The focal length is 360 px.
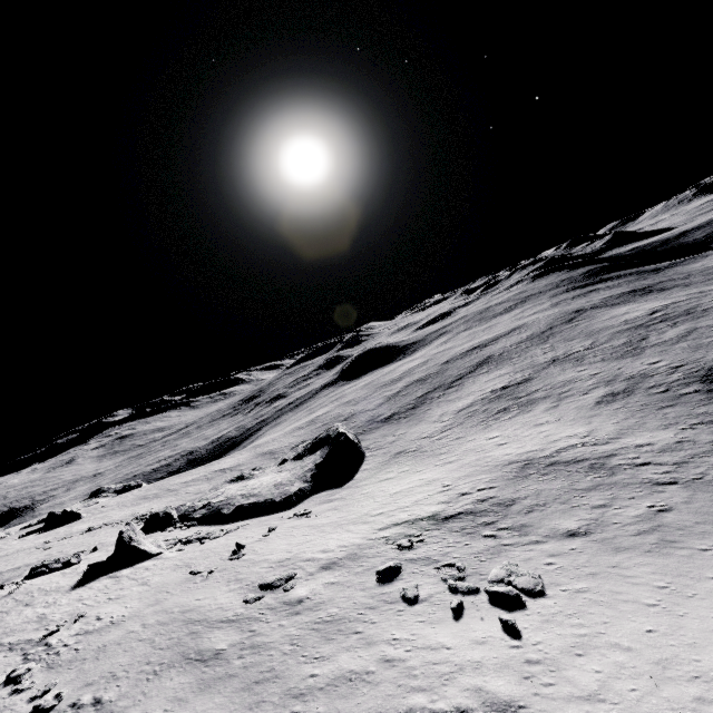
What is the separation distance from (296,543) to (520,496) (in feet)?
49.6

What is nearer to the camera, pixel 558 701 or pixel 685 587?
pixel 558 701

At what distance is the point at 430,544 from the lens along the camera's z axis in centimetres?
1991

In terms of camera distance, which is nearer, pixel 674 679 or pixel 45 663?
pixel 674 679

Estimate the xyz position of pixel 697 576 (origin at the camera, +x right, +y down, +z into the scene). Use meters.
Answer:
(12.37, 7.97, 12.91)

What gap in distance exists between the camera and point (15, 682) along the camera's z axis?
15.1 meters

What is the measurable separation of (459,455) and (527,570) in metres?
19.9

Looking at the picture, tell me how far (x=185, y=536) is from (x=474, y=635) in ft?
93.9

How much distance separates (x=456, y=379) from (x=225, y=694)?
64.2m

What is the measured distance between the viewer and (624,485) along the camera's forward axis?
20.2 meters

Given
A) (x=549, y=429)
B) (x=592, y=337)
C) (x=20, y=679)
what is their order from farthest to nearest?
1. (x=592, y=337)
2. (x=549, y=429)
3. (x=20, y=679)

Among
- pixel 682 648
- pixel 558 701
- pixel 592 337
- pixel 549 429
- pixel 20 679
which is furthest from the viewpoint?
pixel 592 337

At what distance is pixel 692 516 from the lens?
16.2 metres

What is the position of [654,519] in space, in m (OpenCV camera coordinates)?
(13.96, 7.65, 16.70)

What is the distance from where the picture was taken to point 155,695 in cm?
1282

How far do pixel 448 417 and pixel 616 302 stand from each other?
53857 millimetres

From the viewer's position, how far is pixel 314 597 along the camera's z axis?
16938 millimetres

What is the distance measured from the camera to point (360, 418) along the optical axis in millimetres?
76688

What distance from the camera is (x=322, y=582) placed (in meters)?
18.3

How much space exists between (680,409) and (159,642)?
37225mm

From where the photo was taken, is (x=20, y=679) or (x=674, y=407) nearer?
(x=20, y=679)

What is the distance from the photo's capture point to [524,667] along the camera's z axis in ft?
34.6

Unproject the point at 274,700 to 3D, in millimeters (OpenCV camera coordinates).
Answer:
(-2620, 10996, 11406)
